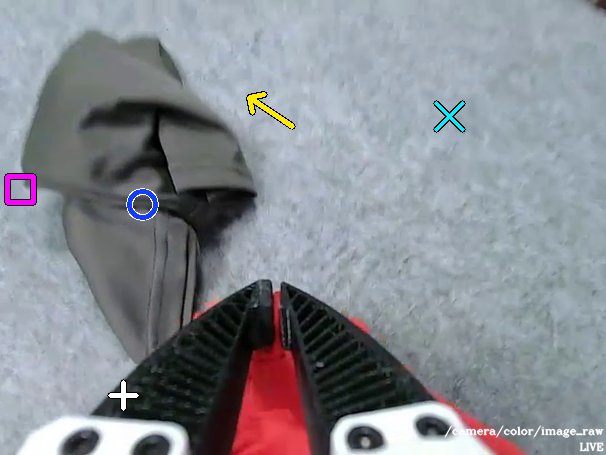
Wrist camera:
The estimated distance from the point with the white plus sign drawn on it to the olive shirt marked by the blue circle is 176 mm.
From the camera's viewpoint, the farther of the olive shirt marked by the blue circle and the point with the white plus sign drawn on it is the olive shirt marked by the blue circle.
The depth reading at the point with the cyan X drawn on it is 296 mm.
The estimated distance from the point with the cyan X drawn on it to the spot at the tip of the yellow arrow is 139 mm.
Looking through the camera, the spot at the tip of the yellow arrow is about 302 mm away.
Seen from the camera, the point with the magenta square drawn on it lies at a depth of 280 mm.
